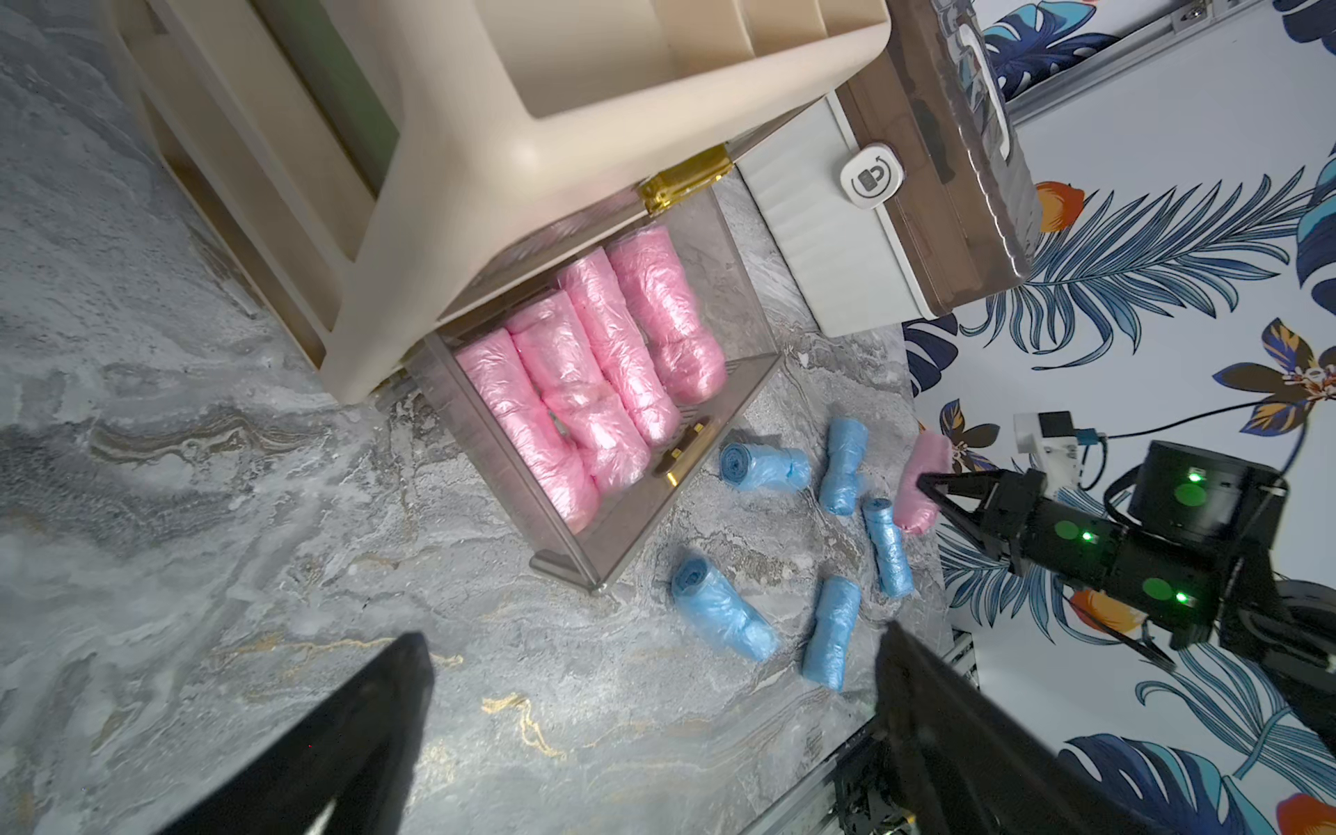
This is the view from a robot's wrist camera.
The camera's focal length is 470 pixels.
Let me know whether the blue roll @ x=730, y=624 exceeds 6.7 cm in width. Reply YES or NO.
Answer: NO
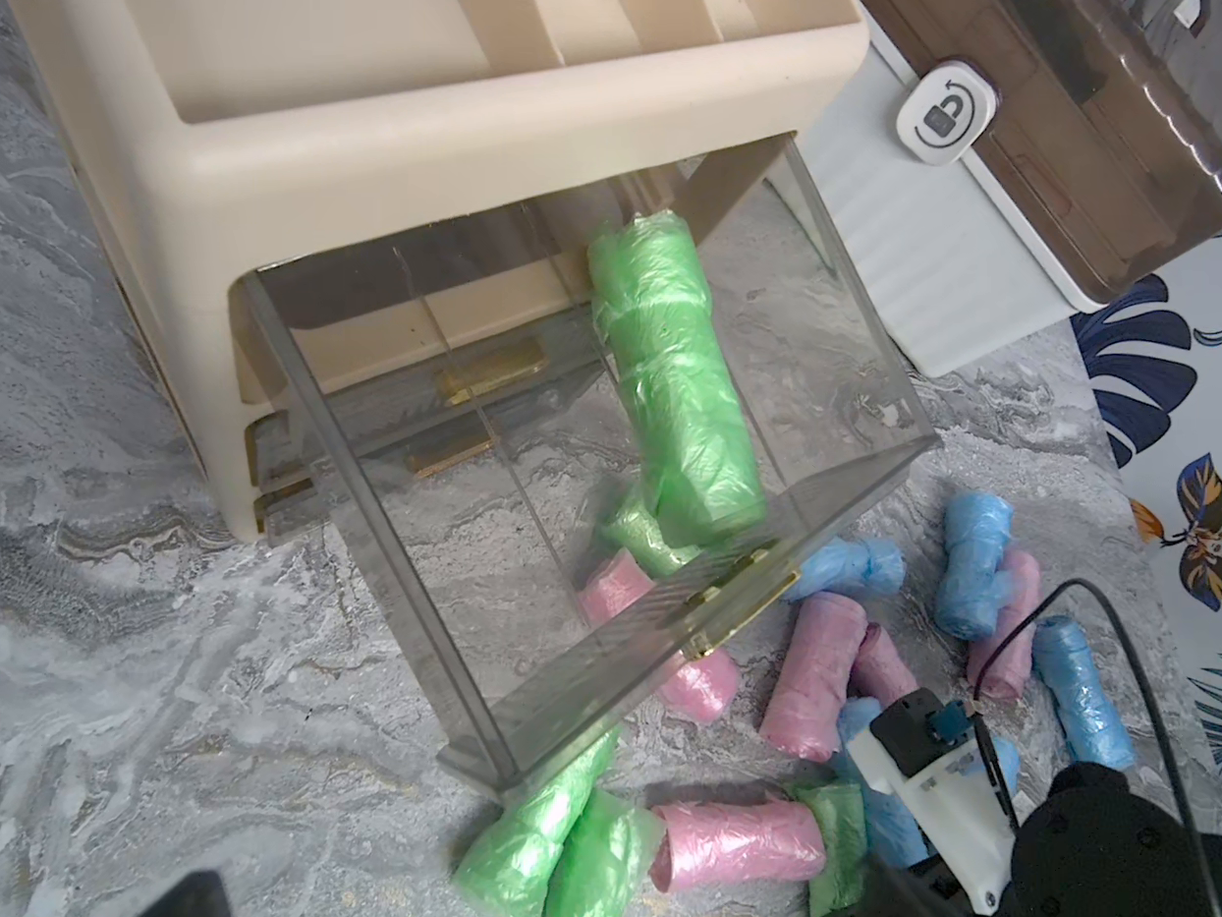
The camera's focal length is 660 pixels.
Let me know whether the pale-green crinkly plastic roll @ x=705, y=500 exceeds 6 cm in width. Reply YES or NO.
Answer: NO
